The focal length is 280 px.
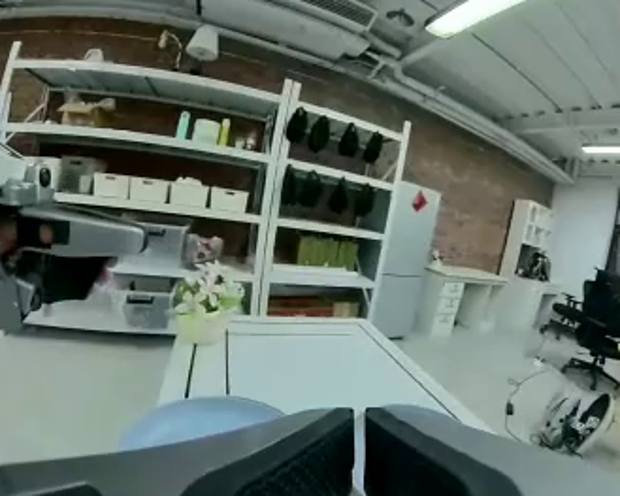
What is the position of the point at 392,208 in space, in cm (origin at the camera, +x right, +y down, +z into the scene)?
(69.6, -34.4, 235.8)

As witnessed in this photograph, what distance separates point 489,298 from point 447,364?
4.779 ft

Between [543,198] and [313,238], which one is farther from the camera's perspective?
[543,198]

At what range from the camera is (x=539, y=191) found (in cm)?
400.2

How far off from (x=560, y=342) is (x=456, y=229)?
7.535ft

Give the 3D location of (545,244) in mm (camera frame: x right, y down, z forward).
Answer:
(3906, -123, 3838)

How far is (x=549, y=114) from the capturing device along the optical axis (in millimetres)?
2661

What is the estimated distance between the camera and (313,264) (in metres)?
2.536

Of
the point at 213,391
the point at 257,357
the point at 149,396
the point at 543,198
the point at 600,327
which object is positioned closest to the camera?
the point at 213,391

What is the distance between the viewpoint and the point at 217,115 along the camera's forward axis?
2454 millimetres

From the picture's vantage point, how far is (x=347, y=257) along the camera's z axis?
2612 mm

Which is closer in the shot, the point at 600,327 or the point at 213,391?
the point at 213,391

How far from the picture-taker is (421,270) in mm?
2653

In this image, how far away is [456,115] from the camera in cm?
290.6

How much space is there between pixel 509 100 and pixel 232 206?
3388 mm

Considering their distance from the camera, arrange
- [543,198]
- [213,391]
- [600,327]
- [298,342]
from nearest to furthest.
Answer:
[213,391] < [298,342] < [600,327] < [543,198]

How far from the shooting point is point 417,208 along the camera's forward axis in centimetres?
248.8

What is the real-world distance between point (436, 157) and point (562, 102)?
1.662 m

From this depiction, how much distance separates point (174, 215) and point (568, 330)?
5.459 metres

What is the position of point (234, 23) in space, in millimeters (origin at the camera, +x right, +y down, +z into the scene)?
(-694, -1901, 2135)

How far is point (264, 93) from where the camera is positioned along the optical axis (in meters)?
1.920

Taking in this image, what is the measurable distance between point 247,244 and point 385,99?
6.995 ft

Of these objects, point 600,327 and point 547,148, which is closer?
point 600,327
